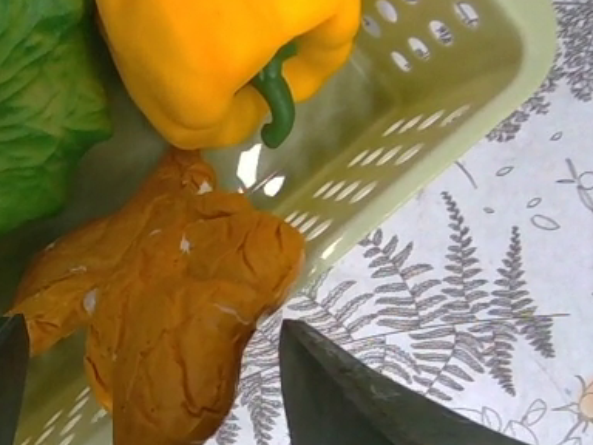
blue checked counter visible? No.
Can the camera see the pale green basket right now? Yes.
